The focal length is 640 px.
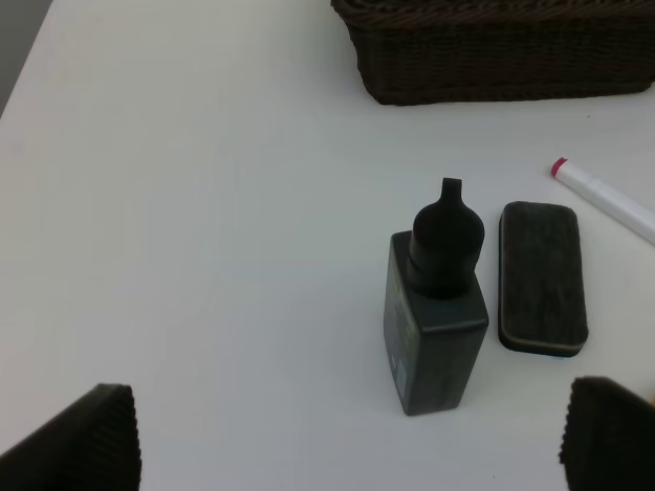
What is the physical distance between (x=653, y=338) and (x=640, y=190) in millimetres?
125

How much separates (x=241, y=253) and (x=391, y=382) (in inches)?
5.50

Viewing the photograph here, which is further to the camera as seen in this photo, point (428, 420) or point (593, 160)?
point (593, 160)

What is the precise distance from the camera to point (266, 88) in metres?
0.55

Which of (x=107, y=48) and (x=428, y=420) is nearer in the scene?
(x=428, y=420)

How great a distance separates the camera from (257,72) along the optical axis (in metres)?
0.56

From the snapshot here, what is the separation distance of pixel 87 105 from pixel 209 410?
11.82 inches

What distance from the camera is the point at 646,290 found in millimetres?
427

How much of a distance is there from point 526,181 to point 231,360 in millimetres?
256

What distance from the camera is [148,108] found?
540mm

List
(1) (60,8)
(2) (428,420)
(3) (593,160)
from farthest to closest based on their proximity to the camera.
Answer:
1. (1) (60,8)
2. (3) (593,160)
3. (2) (428,420)

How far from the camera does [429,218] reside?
0.29 metres

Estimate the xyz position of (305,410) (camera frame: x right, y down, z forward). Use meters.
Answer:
(-0.013, 0.099, 0.384)

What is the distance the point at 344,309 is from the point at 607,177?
229mm

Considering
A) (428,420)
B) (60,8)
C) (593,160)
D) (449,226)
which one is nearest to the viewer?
(449,226)

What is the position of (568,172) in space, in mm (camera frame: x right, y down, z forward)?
(178, -54, 473)

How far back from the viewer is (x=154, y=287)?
437mm

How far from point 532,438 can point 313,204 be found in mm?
218

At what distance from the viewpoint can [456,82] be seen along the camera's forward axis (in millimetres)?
510

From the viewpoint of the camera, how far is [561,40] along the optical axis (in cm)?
47.8

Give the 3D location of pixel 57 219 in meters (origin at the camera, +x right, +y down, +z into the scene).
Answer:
(-0.199, -0.019, 0.473)

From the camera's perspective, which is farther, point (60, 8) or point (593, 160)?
point (60, 8)

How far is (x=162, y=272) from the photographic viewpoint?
1.455 ft
